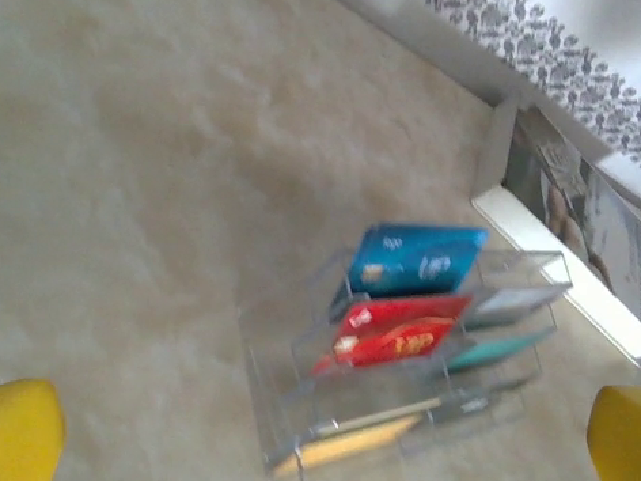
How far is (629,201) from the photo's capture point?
784mm

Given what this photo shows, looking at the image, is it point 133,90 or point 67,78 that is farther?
point 133,90

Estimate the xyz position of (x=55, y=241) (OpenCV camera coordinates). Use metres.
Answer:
(-0.132, 0.000, 0.264)

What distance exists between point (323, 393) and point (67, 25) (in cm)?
26.2

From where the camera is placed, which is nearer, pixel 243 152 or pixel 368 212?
pixel 243 152

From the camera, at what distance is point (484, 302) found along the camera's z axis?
0.31m

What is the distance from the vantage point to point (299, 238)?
36.0cm

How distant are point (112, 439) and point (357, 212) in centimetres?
22.9

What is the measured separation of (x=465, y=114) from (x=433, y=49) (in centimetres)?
8.4

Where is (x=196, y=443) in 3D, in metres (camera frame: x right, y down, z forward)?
(-0.061, 0.100, 0.268)

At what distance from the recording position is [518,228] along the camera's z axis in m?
0.50

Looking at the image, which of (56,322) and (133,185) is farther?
(133,185)

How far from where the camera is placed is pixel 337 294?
248 mm

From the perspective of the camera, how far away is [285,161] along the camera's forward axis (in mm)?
380

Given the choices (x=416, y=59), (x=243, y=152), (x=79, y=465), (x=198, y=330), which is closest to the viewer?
(x=79, y=465)

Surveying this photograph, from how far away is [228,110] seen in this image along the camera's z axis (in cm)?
36.6

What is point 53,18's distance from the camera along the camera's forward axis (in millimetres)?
311

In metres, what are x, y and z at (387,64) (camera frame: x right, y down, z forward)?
(0.066, -0.171, 0.513)

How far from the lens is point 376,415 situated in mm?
274

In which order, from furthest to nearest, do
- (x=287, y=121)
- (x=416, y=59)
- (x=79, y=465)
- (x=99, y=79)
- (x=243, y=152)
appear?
(x=416, y=59)
(x=287, y=121)
(x=243, y=152)
(x=99, y=79)
(x=79, y=465)

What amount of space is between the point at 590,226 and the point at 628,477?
1.695ft

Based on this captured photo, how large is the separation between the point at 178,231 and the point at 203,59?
138 mm

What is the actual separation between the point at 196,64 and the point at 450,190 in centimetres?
25.3
